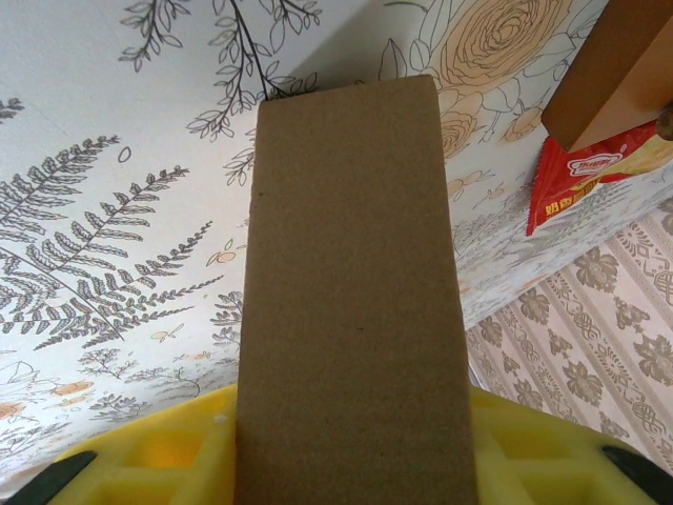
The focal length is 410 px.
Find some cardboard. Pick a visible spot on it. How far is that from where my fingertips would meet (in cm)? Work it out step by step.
Where the fingertips would meet: pixel (347, 403), depth ≈ 9.4 cm
Cardboard: pixel (353, 415), depth ≈ 6.9 cm
Forward = object depth - fingertip depth = 6.9 - 9.4 = -2.5 cm
Right of the fingertips ≈ 0.1 cm
Down from the fingertips ≈ -0.7 cm
Straight-line distance = √(forward² + right² + down²) = √((-2.5)² + 0.1² + (-0.7)²) = 2.6 cm
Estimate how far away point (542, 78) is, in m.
0.135
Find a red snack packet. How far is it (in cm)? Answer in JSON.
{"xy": [566, 178], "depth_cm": 19.6}
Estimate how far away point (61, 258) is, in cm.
11.8
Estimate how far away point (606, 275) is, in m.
0.536
